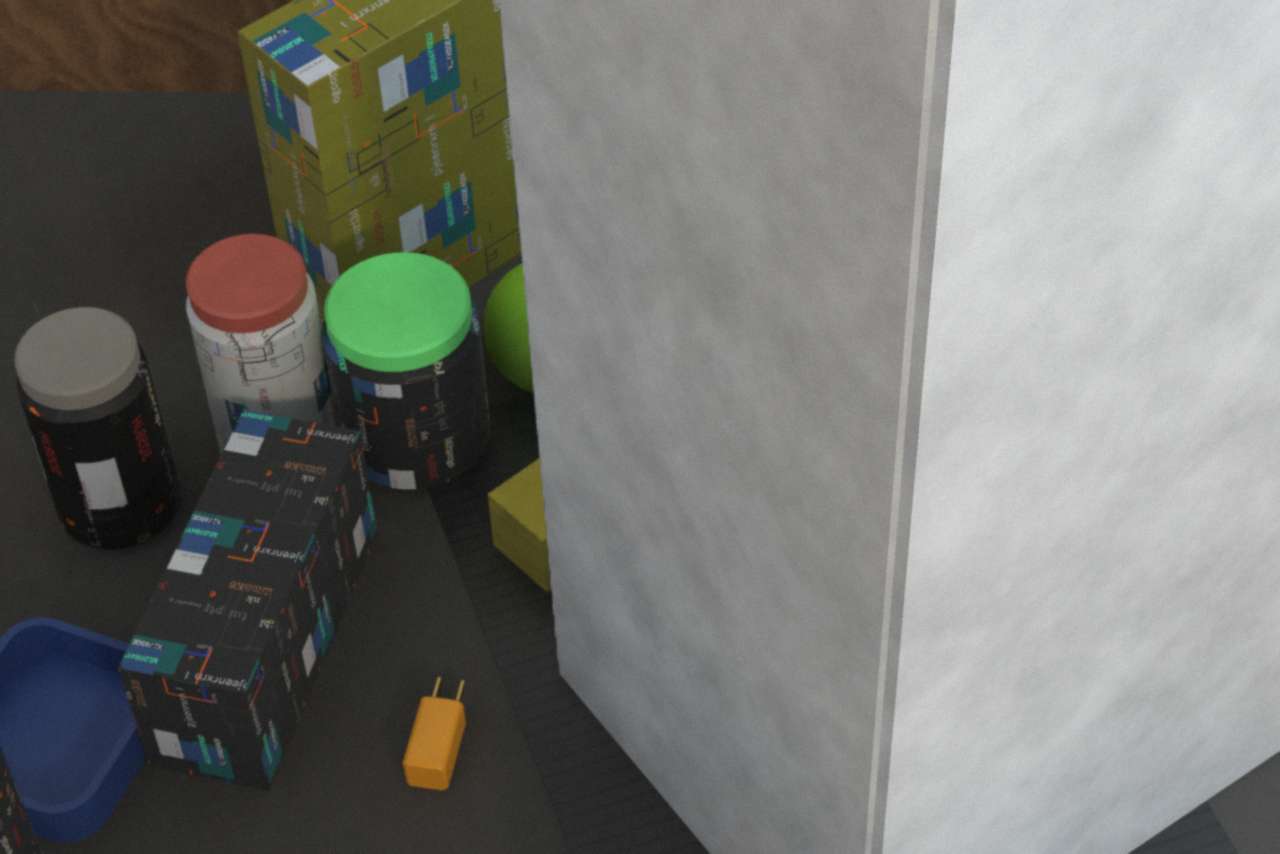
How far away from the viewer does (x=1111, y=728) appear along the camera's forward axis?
3.684 ft

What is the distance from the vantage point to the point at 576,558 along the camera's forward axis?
1.210 meters

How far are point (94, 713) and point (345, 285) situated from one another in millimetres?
266

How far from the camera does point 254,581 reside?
1257 mm

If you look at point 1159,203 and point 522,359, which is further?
point 522,359

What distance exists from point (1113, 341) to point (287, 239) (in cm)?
67.9

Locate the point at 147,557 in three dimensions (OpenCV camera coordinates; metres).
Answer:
(-0.275, 0.073, 1.382)

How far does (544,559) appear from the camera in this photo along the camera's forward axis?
1334mm

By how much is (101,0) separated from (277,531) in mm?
476

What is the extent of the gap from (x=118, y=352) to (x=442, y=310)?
0.569 feet

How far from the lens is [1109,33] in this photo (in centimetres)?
76.9

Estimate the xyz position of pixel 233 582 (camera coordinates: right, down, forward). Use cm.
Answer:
(-20.6, 7.9, 125.6)

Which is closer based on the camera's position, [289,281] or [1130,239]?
[1130,239]

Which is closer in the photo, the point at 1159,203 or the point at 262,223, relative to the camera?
the point at 1159,203

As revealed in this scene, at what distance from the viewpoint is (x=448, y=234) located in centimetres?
147.0

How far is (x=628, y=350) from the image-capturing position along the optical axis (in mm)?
1032

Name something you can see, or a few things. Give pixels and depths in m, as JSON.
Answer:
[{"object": "jar", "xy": [258, 333], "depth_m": 1.323}, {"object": "charger", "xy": [435, 740], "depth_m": 1.269}]

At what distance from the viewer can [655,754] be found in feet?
4.088
